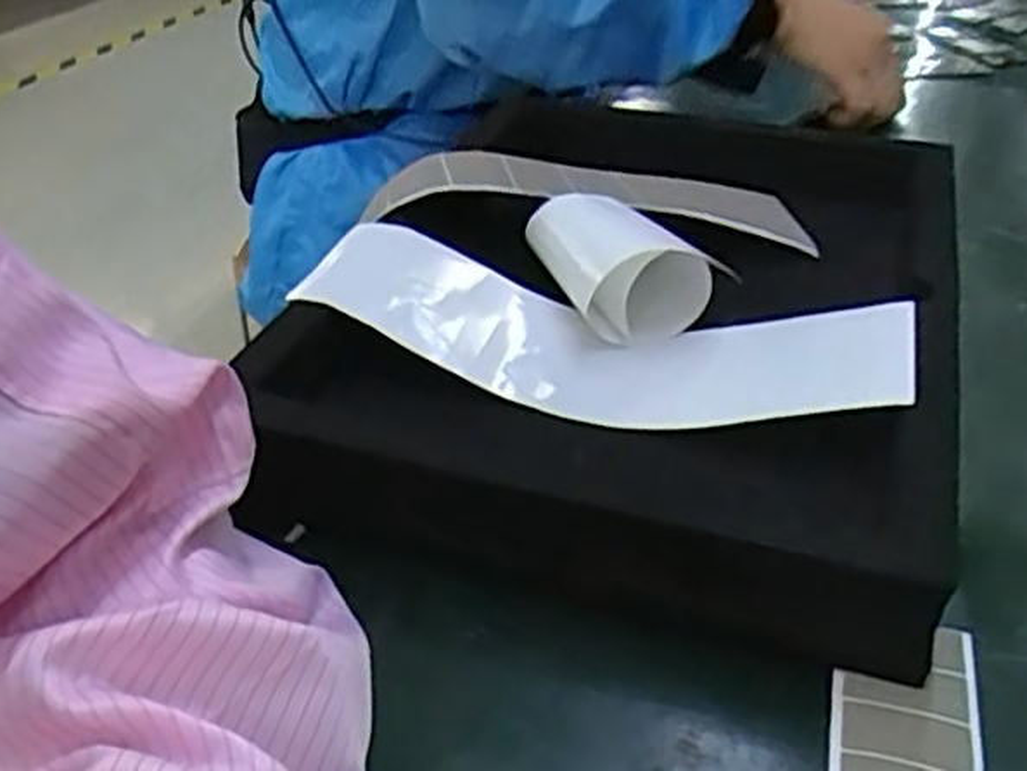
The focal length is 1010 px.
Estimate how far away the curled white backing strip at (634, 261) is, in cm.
54.0
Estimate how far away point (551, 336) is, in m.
0.469
